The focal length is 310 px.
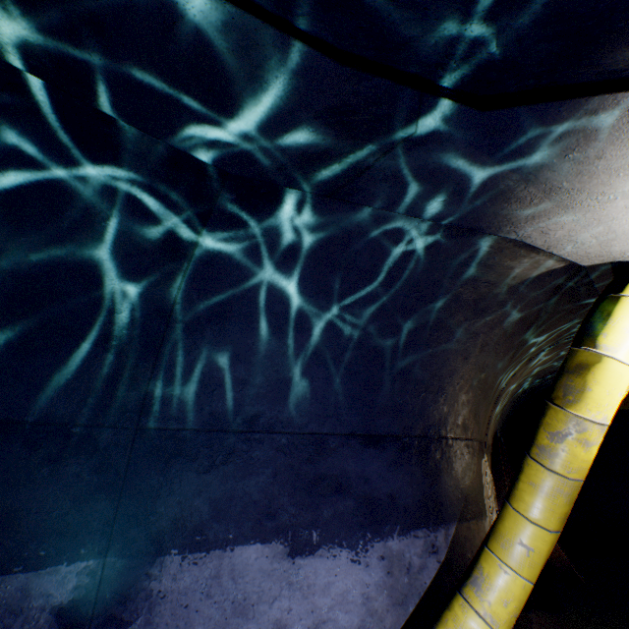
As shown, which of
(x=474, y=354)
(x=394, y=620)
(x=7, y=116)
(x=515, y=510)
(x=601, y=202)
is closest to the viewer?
(x=7, y=116)

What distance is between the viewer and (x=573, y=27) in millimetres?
1388

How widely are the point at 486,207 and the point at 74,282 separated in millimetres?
3158

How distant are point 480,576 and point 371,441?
1363 mm

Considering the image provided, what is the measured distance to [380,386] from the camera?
344 cm

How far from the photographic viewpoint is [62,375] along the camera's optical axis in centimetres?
248

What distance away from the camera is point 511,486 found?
281 cm

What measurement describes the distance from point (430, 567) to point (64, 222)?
14.6ft

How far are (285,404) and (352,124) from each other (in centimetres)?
250

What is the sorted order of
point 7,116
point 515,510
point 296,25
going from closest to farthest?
point 296,25 → point 7,116 → point 515,510

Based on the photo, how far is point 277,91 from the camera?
162cm

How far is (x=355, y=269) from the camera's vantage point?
2941mm

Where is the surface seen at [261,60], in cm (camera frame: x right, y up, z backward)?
(-25, 121, -150)

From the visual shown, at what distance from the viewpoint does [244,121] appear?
1771mm

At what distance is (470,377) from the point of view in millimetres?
3973

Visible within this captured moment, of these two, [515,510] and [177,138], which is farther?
[515,510]

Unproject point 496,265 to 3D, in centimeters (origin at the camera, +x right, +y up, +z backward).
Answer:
(180, 48, -311)

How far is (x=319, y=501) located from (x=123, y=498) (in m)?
1.74

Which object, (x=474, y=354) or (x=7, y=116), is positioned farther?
(x=474, y=354)

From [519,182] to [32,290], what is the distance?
3.53 metres

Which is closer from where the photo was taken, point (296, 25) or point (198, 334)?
point (296, 25)

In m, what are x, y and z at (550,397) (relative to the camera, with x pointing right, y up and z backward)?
(2.00, -0.70, -2.66)

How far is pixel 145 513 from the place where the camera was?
2.63 m
